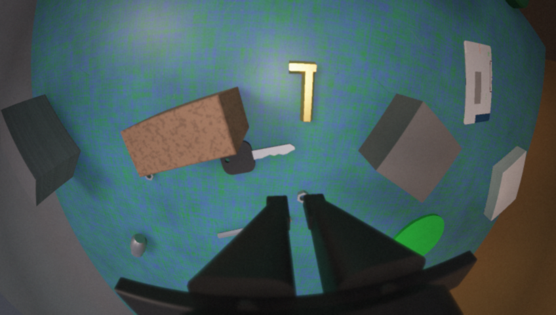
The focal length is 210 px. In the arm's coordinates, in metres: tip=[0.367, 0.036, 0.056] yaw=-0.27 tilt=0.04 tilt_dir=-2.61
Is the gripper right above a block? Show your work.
Block: at (410, 146)
Spot straight below the gripper: (288, 150)
Gap right in the picture ≈ 0.084 m
Gap up in the picture ≈ 0.015 m
Picture right, in the arm's axes = (cos(yaw), sin(yaw)) = (cos(-0.27), sin(-0.27)) = (0.964, -0.267)
Picture up, in the arm's axes = (-sin(yaw), cos(yaw)) = (0.267, 0.964)
Move = gap right × picture right + gap up × picture up = 0.084 × (0.964, -0.267) + 0.015 × (0.267, 0.964) = (0.085, -0.008) m
New position = tip + move = (0.367, 0.036) + (0.085, -0.008) = (0.452, 0.028) m
Length of the move = √(0.085² + (-0.008)²) = 0.085 m
Lined up (within 0.02 m)? 0.085 ≥ 0.02, so no
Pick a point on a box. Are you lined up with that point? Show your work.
Box: at (188, 133)
Spot straight below the gripper: (288, 150)
Gap right in the picture ≈ -0.054 m
Gap up in the picture ≈ 0.032 m
Picture right, in the arm's axes = (cos(yaw), sin(yaw)) = (cos(-0.27), sin(-0.27)) = (0.964, -0.267)
Picture up, in the arm's axes = (-sin(yaw), cos(yaw)) = (0.267, 0.964)
Move = gap right × picture right + gap up × picture up = -0.054 × (0.964, -0.267) + 0.032 × (0.267, 0.964) = (-0.044, 0.045) m
New position = tip + move = (0.367, 0.036) + (-0.044, 0.045) = (0.323, 0.081) m
Length of the move = √((-0.044)² + 0.045²) = 0.063 m
Lined up (within 0.02 m)? 0.063 ≥ 0.02, so no
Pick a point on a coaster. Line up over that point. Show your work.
Coaster: at (421, 233)
Spot straight below the gripper: (288, 150)
Gap right in the picture ≈ 0.170 m
Gap up in the picture ≈ -0.114 m
Picture right, in the arm's axes = (cos(yaw), sin(yaw)) = (cos(-0.27), sin(-0.27)) = (0.964, -0.267)
Picture up, in the arm's axes = (-sin(yaw), cos(yaw)) = (0.267, 0.964)
Move = gap right × picture right + gap up × picture up = 0.170 × (0.964, -0.267) + (-0.114) × (0.267, 0.964) = (0.133, -0.155) m
New position = tip + move = (0.367, 0.036) + (0.133, -0.155) = (0.500, -0.119) m
Length of the move = √(0.133² + (-0.155)²) = 0.204 m
Lined up already (within 0.02 m)? 0.204 ≥ 0.02, so no
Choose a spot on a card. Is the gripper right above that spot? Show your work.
Card: at (477, 82)
Spot straight below the gripper: (288, 150)
Gap right in the picture ≈ 0.199 m
Gap up in the picture ≈ 0.074 m
Picture right, in the arm's axes = (cos(yaw), sin(yaw)) = (cos(-0.27), sin(-0.27)) = (0.964, -0.267)
Picture up, in the arm's axes = (-sin(yaw), cos(yaw)) = (0.267, 0.964)
Move = gap right × picture right + gap up × picture up = 0.199 × (0.964, -0.267) + 0.074 × (0.267, 0.964) = (0.212, 0.018) m
New position = tip + move = (0.367, 0.036) + (0.212, 0.018) = (0.579, 0.054) m
Length of the move = √(0.212² + 0.018²) = 0.213 m
Lined up (within 0.02 m)? 0.213 ≥ 0.02, so no
